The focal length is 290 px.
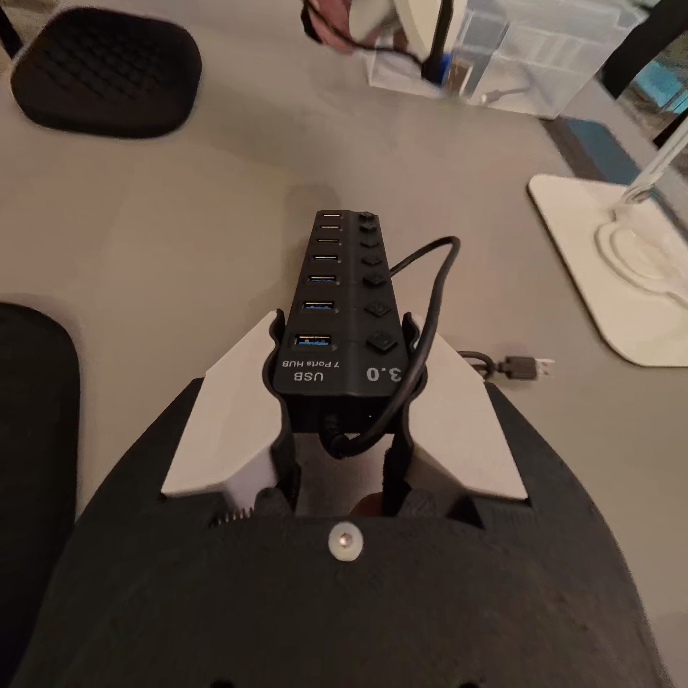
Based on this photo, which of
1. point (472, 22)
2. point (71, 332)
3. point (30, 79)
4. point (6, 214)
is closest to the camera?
point (71, 332)

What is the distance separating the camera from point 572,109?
16.69 inches

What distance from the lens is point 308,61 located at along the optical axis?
1.147ft

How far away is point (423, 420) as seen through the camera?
0.255 feet

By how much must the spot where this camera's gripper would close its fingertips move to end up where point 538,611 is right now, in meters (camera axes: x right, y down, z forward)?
(0.028, 0.054, -0.110)

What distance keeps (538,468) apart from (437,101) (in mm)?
452

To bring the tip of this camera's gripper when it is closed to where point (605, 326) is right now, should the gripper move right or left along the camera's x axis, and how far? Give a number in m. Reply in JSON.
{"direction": "right", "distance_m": 0.212}

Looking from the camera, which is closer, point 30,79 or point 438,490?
point 438,490

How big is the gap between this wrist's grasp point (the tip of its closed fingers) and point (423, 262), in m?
0.120

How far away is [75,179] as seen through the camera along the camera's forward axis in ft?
0.703

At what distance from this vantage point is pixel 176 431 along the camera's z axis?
7.3cm

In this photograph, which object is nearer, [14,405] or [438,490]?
[438,490]

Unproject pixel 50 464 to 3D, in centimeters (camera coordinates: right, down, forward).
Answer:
(-13.1, 5.4, 12.9)

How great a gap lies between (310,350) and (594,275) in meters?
0.294

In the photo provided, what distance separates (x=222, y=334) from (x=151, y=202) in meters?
0.126

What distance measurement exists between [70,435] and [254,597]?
15.3 cm

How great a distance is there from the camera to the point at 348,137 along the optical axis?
0.976 ft

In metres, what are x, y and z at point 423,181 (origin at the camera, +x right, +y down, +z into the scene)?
(0.079, -0.161, 0.287)

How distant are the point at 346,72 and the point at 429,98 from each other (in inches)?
4.24

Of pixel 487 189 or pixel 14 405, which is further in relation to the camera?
pixel 487 189

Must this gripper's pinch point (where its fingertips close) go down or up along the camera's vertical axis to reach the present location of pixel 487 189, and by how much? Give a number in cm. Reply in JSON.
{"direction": "up", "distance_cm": 14.5}

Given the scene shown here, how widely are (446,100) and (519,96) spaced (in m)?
0.093

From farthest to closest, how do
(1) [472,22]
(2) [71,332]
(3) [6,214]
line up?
(1) [472,22], (3) [6,214], (2) [71,332]

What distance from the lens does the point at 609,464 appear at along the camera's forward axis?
0.615ft

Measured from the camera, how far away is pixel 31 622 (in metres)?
0.108

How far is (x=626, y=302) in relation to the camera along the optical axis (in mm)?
252

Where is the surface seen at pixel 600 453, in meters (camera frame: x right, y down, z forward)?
(0.169, 0.072, 0.190)
